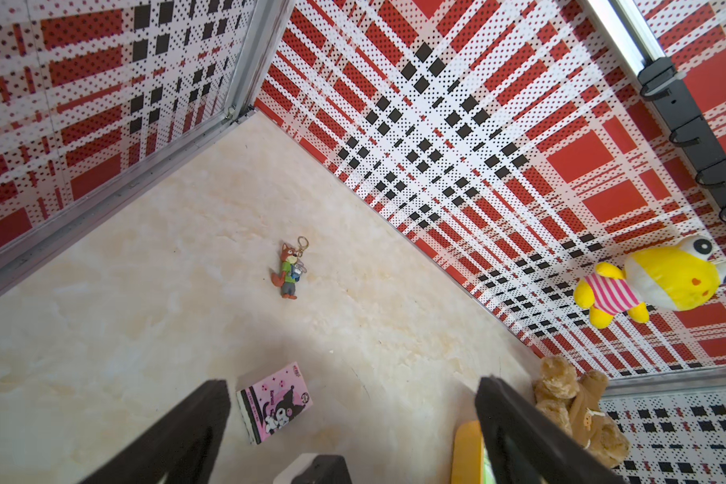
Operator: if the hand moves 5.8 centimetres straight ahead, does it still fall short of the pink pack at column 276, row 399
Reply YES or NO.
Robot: YES
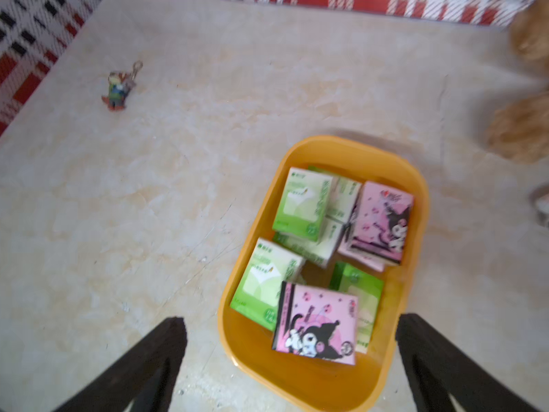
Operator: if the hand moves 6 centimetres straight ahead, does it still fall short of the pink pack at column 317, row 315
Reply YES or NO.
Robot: YES
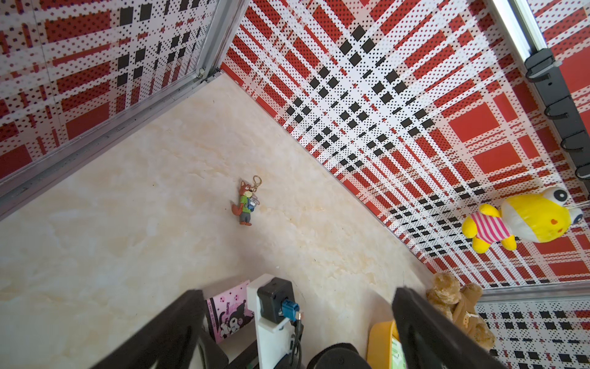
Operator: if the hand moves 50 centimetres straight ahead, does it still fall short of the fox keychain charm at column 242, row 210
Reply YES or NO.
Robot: NO
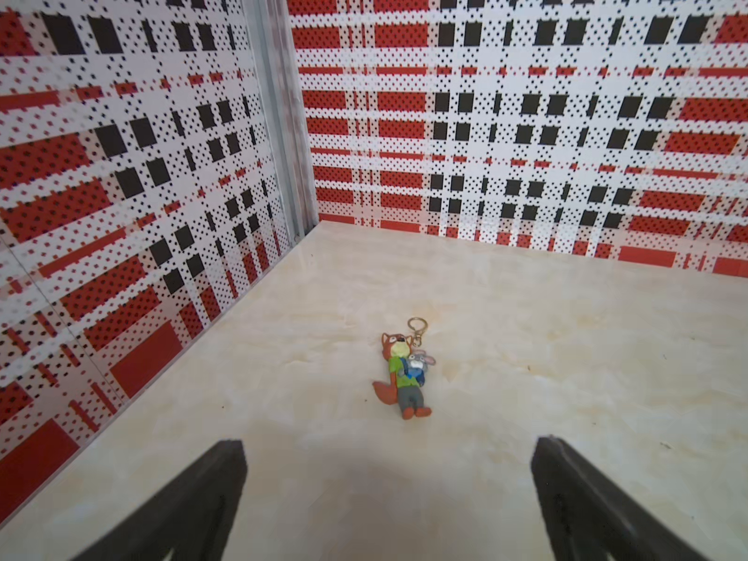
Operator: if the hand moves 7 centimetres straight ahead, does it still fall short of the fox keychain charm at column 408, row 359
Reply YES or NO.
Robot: YES
